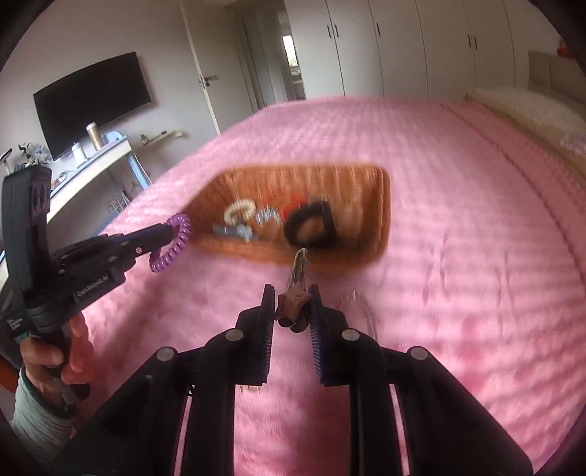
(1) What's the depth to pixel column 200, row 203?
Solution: 13.5 inches
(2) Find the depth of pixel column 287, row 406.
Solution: 6.1 inches
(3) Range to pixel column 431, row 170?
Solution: 15.1 inches
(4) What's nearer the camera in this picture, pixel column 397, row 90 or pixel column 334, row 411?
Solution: pixel column 334, row 411
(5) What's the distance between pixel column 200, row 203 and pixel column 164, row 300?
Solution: 6.4 inches
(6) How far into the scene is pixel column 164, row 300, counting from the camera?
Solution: 10.5 inches
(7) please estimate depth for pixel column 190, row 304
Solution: 10.0 inches
